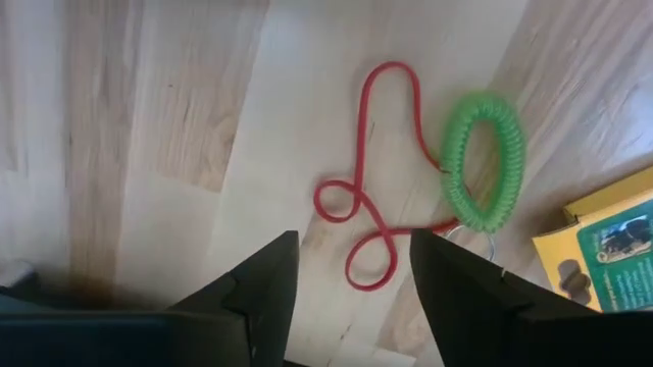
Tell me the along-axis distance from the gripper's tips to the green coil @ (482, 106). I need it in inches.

1.5 inches in the pointing direction.

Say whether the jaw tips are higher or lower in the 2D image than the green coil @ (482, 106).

In the 2D image, the jaw tips appear lower than the green coil @ (482, 106).

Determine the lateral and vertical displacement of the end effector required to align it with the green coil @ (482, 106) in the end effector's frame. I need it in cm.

Shift 5.1 centimetres right and 4.1 centimetres up.

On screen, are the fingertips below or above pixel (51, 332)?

The fingertips appear above pixel (51, 332) in the shot.

